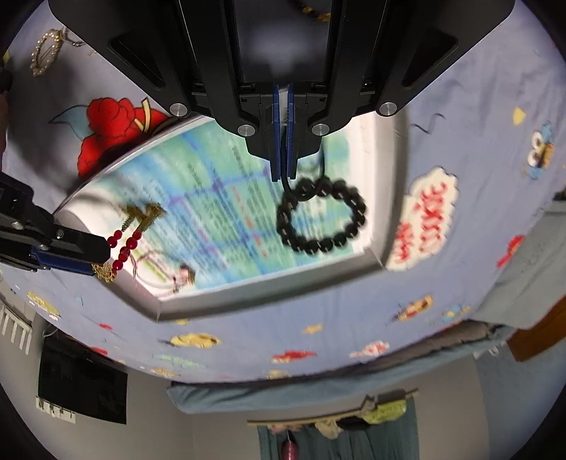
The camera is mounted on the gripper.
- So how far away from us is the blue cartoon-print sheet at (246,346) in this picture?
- around 42.6 cm
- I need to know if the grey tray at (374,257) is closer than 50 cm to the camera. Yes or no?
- yes
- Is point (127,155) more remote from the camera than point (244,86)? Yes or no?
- yes
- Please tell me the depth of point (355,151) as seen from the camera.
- around 15.5 cm
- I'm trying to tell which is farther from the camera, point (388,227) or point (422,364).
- point (422,364)
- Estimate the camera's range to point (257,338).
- around 39.6 cm
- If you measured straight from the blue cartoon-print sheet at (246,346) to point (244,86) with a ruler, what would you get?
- around 48.4 cm
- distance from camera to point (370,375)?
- around 70.9 cm
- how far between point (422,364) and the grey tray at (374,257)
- around 89.6 cm
